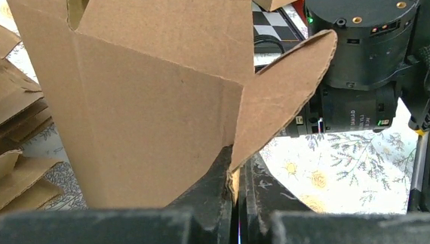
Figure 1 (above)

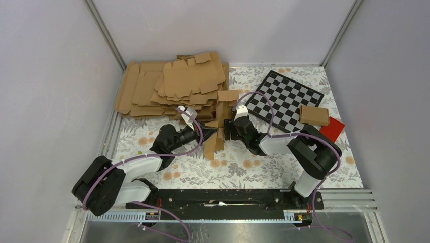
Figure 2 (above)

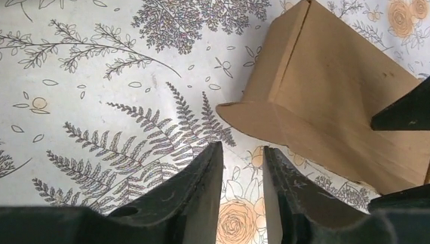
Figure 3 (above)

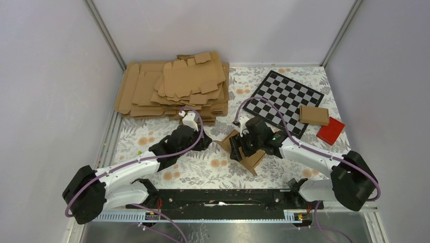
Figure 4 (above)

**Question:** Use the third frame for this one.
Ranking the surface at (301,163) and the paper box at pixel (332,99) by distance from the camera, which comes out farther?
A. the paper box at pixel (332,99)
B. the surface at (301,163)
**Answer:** B

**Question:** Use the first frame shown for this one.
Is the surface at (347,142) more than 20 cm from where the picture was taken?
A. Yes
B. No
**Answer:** A

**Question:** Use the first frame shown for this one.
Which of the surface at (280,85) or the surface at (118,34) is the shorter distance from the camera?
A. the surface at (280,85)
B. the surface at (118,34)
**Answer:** A

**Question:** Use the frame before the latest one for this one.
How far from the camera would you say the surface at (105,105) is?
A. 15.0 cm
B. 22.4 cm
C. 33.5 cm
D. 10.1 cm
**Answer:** B

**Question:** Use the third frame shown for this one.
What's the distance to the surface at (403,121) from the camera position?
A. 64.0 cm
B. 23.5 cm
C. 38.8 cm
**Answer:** B

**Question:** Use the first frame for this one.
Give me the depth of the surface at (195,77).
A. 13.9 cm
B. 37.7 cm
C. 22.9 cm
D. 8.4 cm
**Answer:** A

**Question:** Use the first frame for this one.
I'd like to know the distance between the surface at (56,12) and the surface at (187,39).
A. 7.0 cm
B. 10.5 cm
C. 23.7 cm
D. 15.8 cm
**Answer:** A

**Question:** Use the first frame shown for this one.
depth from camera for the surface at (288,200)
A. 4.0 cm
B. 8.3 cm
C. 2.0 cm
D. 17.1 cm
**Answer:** B

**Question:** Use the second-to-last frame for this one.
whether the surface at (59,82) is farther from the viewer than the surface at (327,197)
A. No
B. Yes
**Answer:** B

